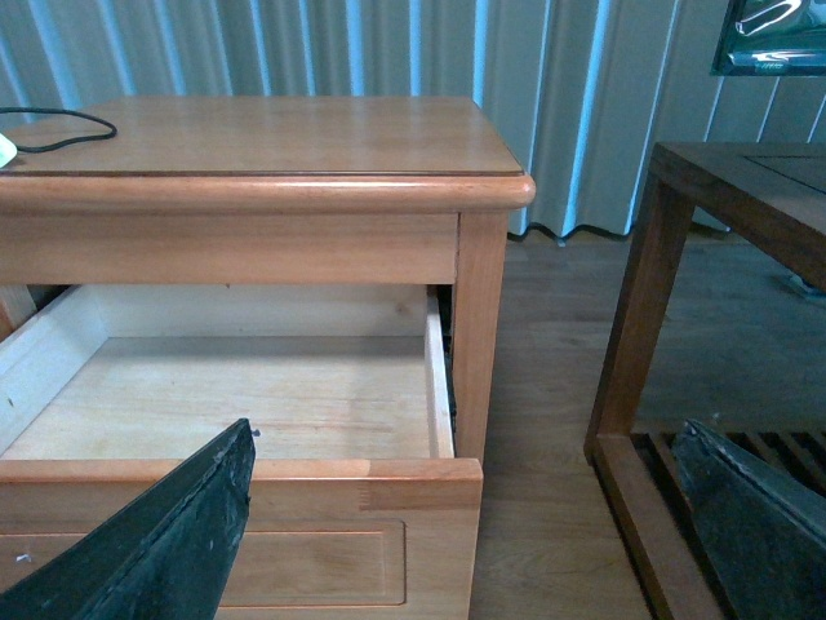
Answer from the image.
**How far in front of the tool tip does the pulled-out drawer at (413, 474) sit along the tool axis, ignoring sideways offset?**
10.2 cm

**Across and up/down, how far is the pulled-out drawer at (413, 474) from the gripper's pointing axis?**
0.8 cm left, then 12.2 cm down

